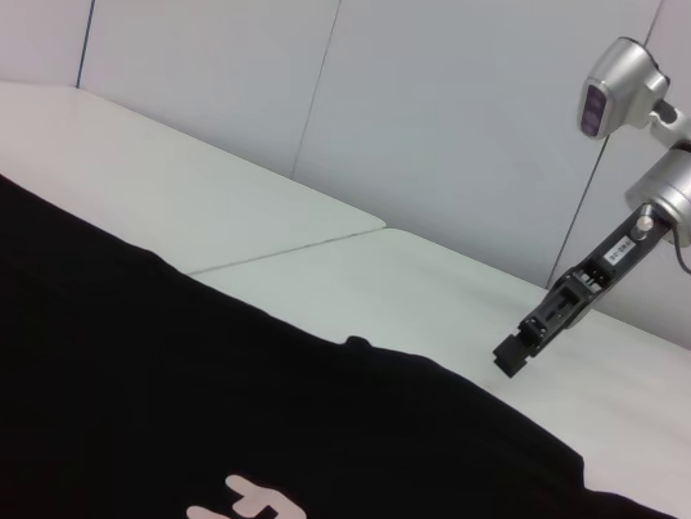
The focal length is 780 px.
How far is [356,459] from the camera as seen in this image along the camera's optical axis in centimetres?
44.1

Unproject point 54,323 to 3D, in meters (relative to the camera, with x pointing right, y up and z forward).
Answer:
(-0.182, -0.040, 0.487)

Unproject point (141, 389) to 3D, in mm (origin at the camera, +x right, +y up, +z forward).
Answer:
(-116, -74, 445)

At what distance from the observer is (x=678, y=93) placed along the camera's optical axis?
838 mm

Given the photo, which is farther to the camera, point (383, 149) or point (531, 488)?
point (383, 149)

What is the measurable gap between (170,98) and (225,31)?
0.418ft

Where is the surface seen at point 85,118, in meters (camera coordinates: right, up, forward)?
(-0.337, 0.183, 1.008)

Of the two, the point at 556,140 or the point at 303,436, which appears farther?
the point at 556,140

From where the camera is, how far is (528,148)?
909mm

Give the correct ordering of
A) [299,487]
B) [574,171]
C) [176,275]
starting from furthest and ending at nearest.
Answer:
[574,171]
[176,275]
[299,487]

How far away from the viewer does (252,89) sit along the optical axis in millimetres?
1041

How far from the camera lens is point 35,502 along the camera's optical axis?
336 mm

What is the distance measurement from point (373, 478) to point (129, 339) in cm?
17.9

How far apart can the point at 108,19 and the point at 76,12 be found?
45 mm

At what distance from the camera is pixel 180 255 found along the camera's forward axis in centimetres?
66.3

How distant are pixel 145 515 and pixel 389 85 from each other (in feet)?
2.335

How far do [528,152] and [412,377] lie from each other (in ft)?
1.462

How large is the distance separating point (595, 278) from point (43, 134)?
24.72 inches

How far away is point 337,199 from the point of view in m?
1.016

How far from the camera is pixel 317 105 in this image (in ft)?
3.306

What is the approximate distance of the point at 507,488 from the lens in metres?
0.455

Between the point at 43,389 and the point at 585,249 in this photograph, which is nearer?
the point at 43,389

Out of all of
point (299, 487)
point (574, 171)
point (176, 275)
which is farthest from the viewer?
point (574, 171)
